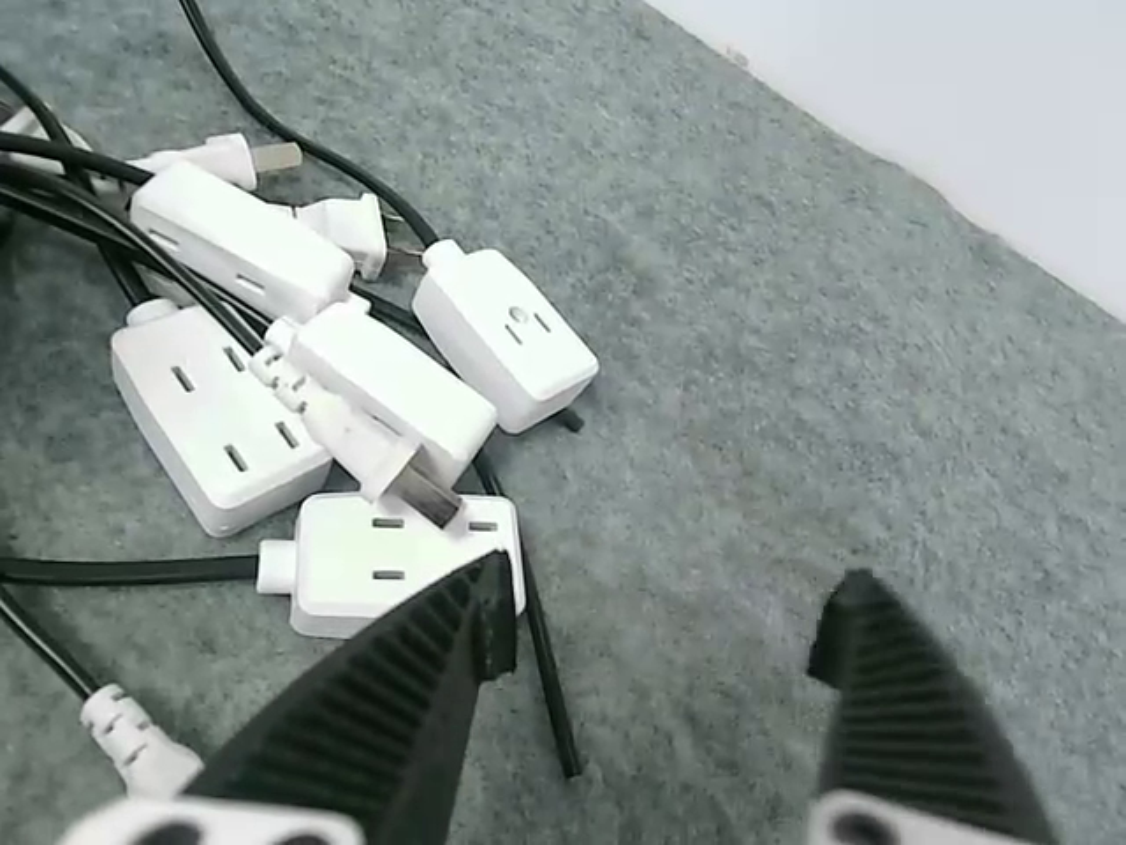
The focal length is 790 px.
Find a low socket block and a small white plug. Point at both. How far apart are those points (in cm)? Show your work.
Low socket block: at (240, 458), depth ≈ 16.4 cm
Small white plug: at (153, 766), depth ≈ 13.8 cm
Difference across the image ≈ 5.3 cm
Depth difference = 16.4 - 13.8 = 2.6 cm
Total distance = √(difference across the image² + depth difference²) = √(5.3² + 2.6²) = 5.9 cm
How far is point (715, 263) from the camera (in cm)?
28.3
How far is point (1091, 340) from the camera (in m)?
0.368
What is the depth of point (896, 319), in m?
0.311
